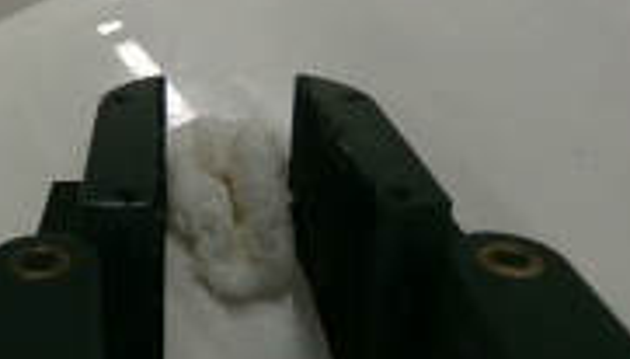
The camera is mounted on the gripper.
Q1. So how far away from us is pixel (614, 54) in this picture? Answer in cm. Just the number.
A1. 13.2

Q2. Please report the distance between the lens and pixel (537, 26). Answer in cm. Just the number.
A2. 13.3

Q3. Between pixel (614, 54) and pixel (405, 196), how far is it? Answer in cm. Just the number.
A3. 7.4

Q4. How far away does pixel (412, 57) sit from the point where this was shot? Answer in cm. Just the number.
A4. 12.9

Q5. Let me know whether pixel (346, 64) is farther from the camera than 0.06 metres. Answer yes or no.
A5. Yes

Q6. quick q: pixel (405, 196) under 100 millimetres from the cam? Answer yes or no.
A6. Yes

